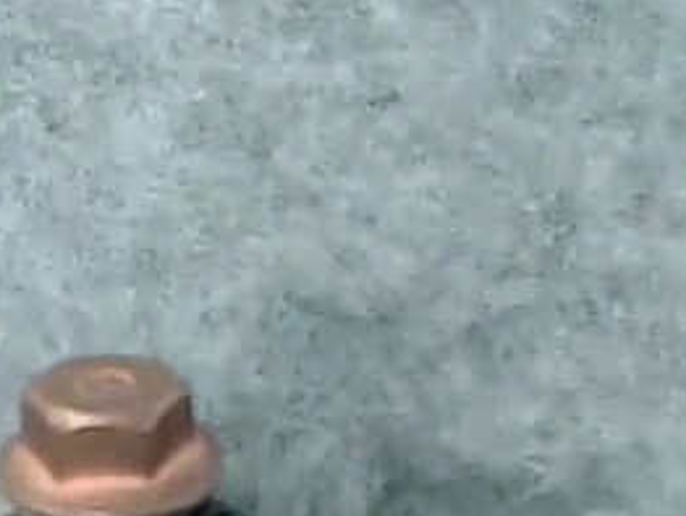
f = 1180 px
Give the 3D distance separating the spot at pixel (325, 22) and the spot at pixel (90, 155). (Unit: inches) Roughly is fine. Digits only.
2
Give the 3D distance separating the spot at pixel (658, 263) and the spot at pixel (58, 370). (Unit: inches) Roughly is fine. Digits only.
6
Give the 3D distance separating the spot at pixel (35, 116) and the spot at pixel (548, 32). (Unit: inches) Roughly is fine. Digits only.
4
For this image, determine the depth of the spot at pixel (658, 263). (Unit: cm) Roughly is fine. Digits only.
23
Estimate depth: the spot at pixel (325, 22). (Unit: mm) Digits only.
239
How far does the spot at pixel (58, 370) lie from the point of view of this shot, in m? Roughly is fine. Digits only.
0.12
